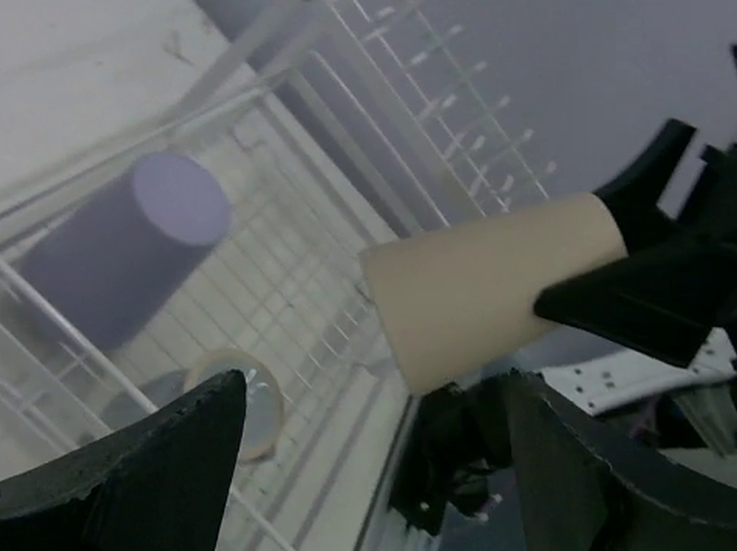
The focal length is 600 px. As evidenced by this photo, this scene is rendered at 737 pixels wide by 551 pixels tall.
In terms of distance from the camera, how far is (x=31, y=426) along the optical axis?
398 millimetres

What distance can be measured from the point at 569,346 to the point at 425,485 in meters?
0.389

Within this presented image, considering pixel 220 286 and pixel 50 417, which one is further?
pixel 220 286

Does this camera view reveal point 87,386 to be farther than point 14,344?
Yes

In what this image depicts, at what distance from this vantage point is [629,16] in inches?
25.57

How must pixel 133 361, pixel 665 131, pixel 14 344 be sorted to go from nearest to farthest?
pixel 14 344 → pixel 665 131 → pixel 133 361

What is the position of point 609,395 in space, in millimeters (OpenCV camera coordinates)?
(235, 117, 568)

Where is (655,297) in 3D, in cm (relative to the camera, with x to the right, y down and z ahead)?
(13.9, 1.0, 28.2)

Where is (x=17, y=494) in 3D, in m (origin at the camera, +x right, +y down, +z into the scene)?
(-0.046, 0.029, 0.080)

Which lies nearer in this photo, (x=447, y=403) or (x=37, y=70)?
(x=37, y=70)

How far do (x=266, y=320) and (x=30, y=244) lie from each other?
0.210 m

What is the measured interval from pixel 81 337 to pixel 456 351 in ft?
0.611

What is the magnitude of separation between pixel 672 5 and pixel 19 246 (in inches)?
25.95

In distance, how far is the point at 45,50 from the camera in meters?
0.549

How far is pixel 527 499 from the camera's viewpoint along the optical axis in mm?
122

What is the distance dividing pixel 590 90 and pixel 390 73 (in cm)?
24.5

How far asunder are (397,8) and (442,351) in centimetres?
55.6

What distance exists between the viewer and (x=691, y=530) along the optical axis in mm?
58

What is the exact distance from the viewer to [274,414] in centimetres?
36.2

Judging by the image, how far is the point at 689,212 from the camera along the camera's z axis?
13.35 inches

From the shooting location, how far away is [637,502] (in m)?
0.071

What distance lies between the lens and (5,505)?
7.4cm

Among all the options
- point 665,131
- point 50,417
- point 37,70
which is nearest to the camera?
point 665,131
